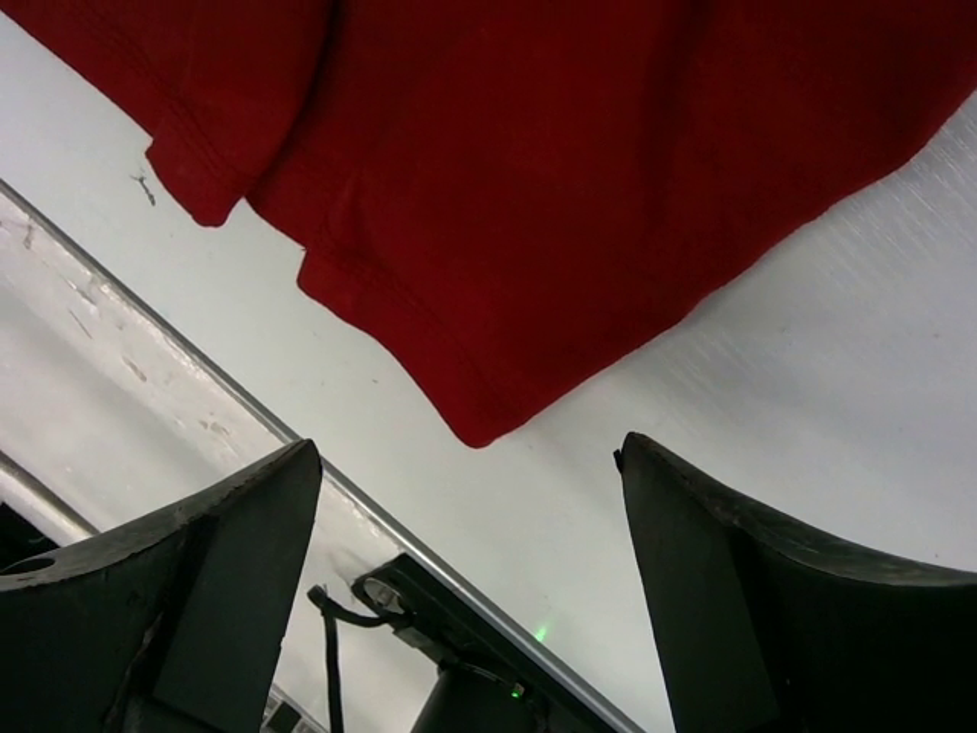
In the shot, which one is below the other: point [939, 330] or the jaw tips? The jaw tips.
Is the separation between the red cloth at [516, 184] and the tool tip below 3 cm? No.
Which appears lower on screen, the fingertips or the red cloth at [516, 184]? The fingertips.
